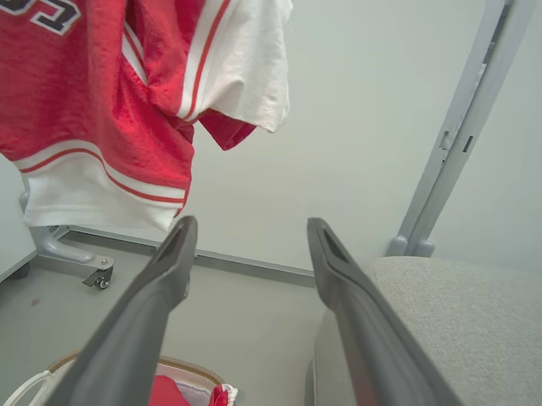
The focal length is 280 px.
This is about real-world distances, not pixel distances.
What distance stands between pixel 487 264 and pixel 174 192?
0.829 meters

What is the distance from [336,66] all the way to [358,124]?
0.130 metres

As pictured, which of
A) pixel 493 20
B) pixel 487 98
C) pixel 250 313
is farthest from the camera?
pixel 250 313

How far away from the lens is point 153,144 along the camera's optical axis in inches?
7.08

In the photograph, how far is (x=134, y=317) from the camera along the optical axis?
2.57 inches

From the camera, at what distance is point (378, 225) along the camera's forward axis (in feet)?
2.347

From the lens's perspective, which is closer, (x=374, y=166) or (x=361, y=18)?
(x=361, y=18)

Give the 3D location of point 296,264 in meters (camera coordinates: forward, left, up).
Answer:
(0.790, -0.071, -0.174)

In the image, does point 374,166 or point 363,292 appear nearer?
point 363,292

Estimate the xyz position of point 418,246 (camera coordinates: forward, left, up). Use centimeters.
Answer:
(72.0, -36.3, -10.9)

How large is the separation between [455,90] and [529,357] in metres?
0.491

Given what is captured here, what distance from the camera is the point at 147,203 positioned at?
0.627ft

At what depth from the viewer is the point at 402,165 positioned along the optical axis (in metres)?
0.649

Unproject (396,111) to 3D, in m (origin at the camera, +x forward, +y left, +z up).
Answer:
(0.603, -0.261, 0.191)

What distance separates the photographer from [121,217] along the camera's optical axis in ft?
0.679

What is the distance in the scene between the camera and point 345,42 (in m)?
0.552

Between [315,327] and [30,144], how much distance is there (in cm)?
70.6

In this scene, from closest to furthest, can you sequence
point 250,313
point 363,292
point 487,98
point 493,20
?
point 363,292, point 493,20, point 487,98, point 250,313

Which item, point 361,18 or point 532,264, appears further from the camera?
point 532,264

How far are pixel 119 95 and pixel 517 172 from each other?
779 millimetres

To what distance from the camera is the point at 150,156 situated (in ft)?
0.583

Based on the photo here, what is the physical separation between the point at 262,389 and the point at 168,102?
0.587m

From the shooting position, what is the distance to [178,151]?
19.2cm
